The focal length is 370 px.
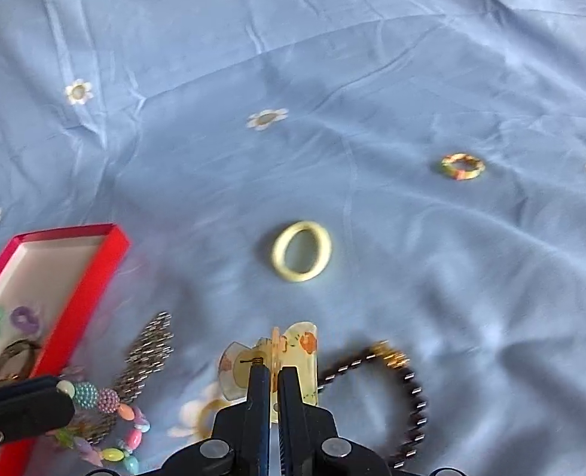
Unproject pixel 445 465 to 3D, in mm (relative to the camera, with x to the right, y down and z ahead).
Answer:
(67, 93, 124)

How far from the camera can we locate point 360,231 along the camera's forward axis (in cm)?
21.9

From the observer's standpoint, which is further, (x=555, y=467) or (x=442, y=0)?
(x=442, y=0)

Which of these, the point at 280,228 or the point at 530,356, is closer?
the point at 530,356

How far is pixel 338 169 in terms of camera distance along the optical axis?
283mm

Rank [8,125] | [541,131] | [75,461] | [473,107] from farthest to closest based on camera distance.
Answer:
[8,125] > [473,107] > [541,131] > [75,461]

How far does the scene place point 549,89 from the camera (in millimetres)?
285

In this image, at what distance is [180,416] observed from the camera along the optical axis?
0.184 meters

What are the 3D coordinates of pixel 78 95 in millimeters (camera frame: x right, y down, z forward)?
(-325, -233, 472)

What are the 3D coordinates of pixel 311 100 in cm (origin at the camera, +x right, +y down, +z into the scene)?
(2.2, -14.8, 37.7)

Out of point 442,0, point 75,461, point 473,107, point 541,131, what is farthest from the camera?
point 442,0

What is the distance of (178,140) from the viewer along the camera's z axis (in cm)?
42.4

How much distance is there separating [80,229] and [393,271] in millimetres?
304

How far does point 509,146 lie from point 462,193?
8.3cm

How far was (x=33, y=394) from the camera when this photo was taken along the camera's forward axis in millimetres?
117

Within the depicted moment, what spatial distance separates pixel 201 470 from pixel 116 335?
0.221 metres

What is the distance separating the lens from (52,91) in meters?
0.472

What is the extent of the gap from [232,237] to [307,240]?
0.066 metres

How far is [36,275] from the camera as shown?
34.3 centimetres

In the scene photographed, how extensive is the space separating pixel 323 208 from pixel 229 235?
0.078 metres

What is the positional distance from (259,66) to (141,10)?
0.222 meters

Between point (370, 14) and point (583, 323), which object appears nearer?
point (583, 323)

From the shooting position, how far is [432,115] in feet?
0.996
